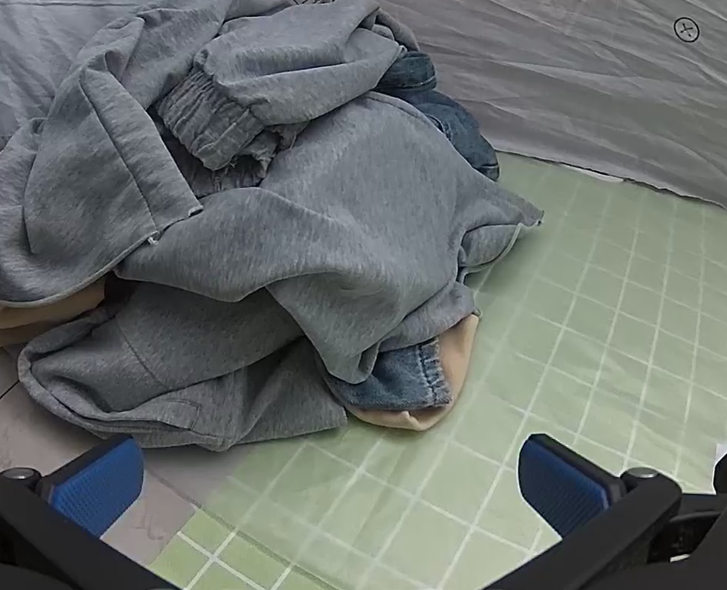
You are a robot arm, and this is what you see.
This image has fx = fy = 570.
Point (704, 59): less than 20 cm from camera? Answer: no
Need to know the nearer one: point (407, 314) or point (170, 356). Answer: point (170, 356)
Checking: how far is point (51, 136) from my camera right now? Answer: roughly 30.6 cm
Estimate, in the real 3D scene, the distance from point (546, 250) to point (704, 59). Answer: roughly 29.7 cm
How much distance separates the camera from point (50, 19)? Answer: roughly 34.8 cm
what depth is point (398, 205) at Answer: roughly 35.2 cm
